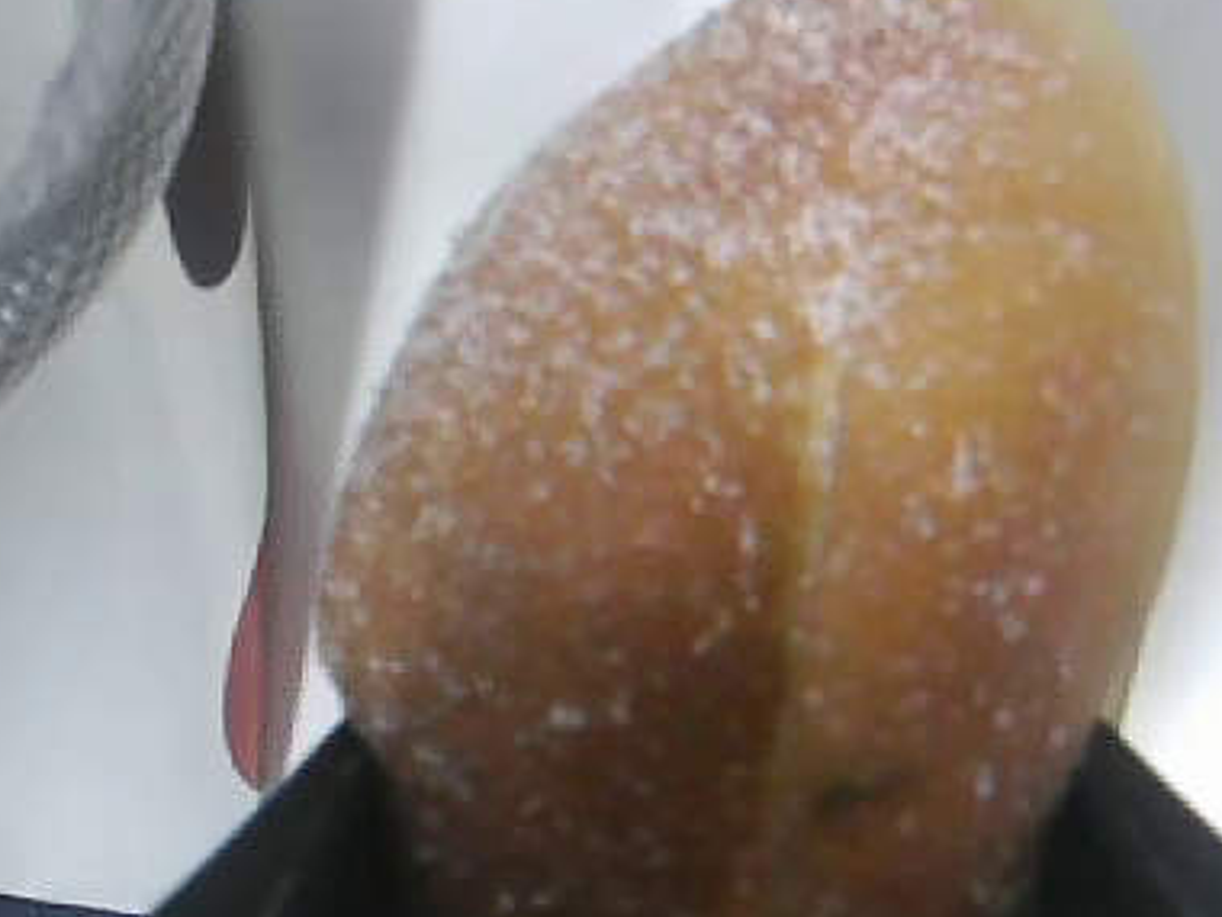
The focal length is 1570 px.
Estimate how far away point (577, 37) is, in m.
0.213
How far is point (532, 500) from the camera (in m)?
0.100
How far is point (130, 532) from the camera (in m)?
0.215
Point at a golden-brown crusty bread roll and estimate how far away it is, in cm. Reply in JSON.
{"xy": [760, 503], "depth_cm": 9.4}
